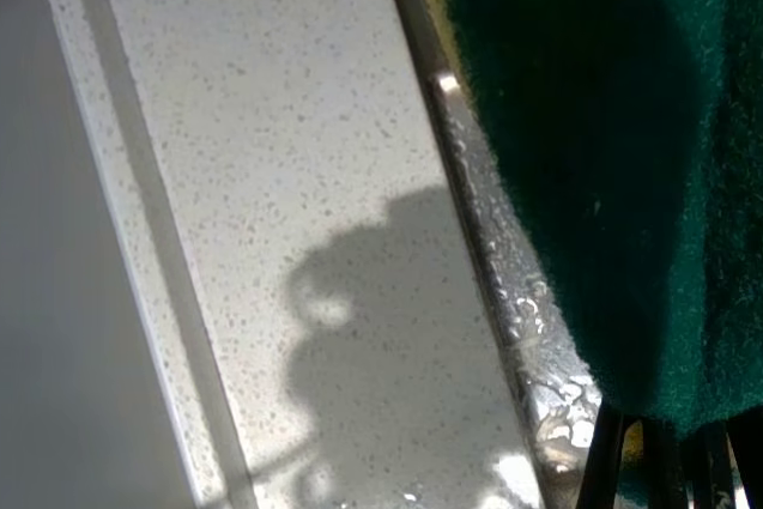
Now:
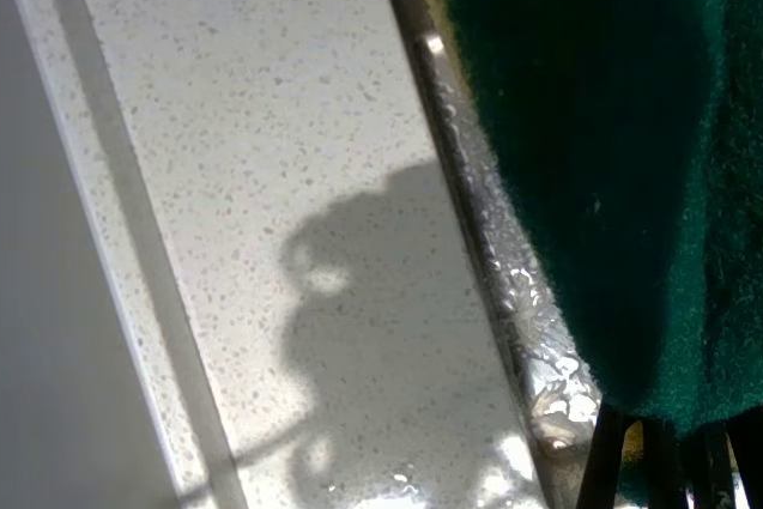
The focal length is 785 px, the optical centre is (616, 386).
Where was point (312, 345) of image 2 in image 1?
[327, 368]
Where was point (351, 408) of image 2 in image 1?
[364, 429]
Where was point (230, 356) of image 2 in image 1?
[249, 378]
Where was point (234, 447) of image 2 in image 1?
[250, 464]
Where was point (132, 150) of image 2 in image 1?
[162, 183]
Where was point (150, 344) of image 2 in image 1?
[176, 366]
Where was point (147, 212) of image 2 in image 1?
[175, 241]
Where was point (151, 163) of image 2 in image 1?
[179, 195]
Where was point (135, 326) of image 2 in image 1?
[163, 349]
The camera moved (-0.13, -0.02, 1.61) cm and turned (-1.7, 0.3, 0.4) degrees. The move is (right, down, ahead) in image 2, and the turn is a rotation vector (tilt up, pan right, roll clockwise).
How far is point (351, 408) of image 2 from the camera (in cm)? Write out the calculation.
In image 1: (364, 429)
Lens distortion: small
Corrected for the turn = (364, 429) rotated by (1.7, -0.3, -0.4) degrees = (360, 407)
Shift in x = 360 - 351 = 9 px, too small to triangulate
Depth ≈ 35.7 cm
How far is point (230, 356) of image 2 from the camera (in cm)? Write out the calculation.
In image 1: (249, 378)
Lens distortion: small
Corrected for the turn = (249, 378) rotated by (1.7, -0.3, -0.4) degrees = (244, 357)
Shift in x = 244 - 230 = 14 px
Pixels from centre = 244 - 616 = -372 px
Depth = (focal length × move right - pixels from centre × move ahead) / shift = (785 × (-0.13) - (-372) × 1.61) / 14 = (-102.05 - (-598.92)) / 14 = 496.87 / 14 = 35.5 cm
